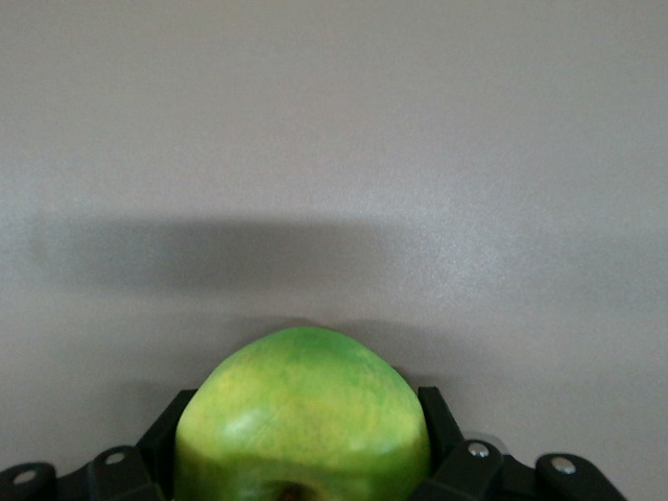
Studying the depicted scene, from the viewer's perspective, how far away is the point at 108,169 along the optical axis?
0.557 ft

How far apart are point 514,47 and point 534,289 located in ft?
0.33

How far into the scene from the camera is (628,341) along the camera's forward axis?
167 mm

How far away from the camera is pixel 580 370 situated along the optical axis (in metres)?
0.17

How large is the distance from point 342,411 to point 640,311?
0.14 metres

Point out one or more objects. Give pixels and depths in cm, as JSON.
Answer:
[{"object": "apple", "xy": [303, 416], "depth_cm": 10.8}]

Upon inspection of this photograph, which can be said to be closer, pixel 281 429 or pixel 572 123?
pixel 281 429

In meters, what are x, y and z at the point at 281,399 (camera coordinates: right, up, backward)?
(-0.015, -0.040, -0.110)

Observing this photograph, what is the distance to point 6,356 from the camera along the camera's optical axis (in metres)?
0.17

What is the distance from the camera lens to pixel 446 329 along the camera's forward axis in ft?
0.55

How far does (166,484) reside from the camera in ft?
0.39

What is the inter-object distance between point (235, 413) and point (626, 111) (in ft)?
0.62

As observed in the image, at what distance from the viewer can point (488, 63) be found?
0.17 m

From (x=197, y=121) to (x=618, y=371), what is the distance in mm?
205

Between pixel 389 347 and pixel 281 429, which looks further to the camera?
pixel 389 347

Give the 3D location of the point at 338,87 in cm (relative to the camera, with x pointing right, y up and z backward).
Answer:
(0.1, 6.9, -16.8)

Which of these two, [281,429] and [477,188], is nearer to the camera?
[281,429]

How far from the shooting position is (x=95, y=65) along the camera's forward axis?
0.17 metres
